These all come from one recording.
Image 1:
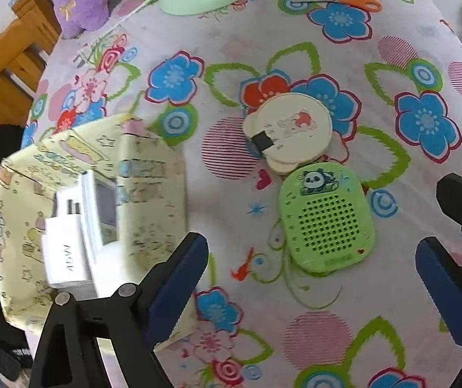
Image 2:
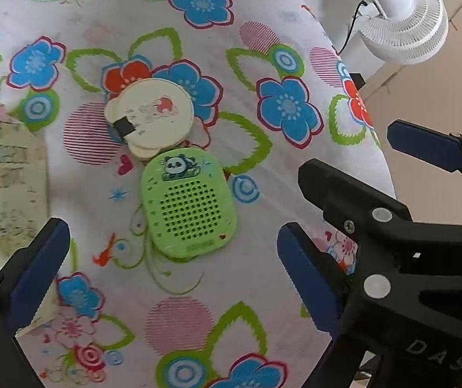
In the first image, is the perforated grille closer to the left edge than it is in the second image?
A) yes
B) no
B
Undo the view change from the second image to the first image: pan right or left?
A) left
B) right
B
